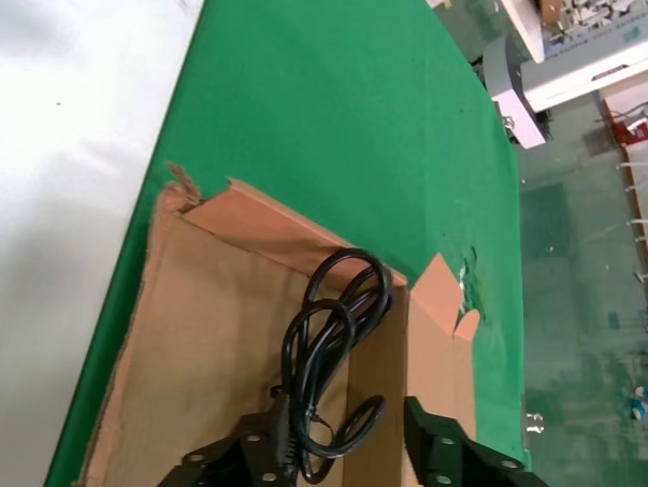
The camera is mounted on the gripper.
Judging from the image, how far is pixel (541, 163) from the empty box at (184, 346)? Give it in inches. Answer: 166in
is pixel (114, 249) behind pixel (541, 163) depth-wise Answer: Nope
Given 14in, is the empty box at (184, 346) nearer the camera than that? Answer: Yep
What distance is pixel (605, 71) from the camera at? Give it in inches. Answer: 96in
